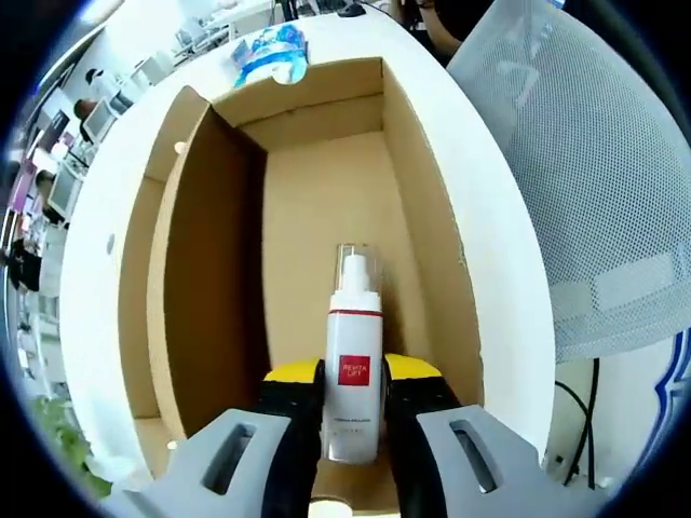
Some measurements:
Distance (the spot at (488, 207), the spot at (368, 187)) (millimeters): 116
the spot at (368, 187) camera depth (millimeters): 196
depth of the spot at (338, 118) (millimeters): 188
